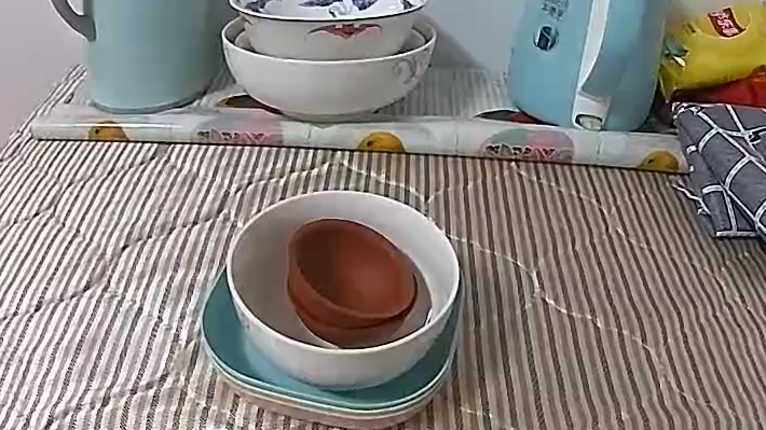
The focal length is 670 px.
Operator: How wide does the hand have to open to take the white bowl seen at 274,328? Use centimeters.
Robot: About 12 cm
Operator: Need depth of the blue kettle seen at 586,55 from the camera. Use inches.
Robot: About 22 in
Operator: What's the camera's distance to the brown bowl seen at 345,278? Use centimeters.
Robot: About 37 cm
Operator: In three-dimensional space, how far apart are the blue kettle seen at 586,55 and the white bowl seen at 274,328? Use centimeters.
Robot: About 37 cm
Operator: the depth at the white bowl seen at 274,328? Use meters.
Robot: About 0.33 m
